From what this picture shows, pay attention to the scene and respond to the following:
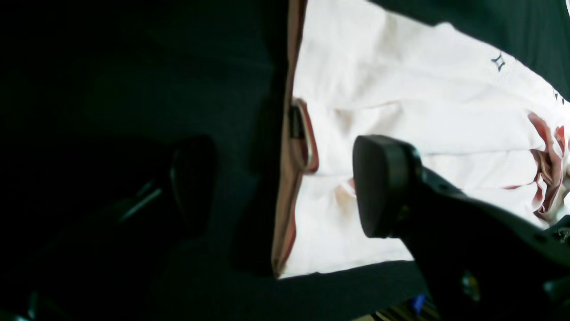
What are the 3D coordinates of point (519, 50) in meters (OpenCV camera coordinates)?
(0.282, -0.139, 0.291)

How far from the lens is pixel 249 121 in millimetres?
146

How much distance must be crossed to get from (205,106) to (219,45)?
0.035m

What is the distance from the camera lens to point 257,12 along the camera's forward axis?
14.2 cm

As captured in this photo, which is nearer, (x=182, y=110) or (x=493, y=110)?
(x=182, y=110)

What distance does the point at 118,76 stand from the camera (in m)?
0.115

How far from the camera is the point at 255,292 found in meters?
0.158

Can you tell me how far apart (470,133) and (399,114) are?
8.8 centimetres

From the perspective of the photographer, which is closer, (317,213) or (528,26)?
(317,213)

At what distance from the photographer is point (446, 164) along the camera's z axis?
196 mm

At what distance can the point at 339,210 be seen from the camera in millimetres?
151

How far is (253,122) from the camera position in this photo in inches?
5.80

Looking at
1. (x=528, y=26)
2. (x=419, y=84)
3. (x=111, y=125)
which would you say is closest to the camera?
(x=111, y=125)

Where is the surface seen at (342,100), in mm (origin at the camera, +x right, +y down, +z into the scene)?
(32, -38, 147)

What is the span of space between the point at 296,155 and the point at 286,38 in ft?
0.245

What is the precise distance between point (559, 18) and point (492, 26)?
0.202 m

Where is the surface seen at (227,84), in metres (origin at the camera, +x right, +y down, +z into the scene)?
(-0.035, -0.045, 0.138)

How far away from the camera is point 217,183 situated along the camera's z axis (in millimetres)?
141

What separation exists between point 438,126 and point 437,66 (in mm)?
51

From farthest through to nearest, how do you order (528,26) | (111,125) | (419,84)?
(528,26), (419,84), (111,125)

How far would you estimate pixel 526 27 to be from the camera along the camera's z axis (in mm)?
295

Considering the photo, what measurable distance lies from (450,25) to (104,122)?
281mm
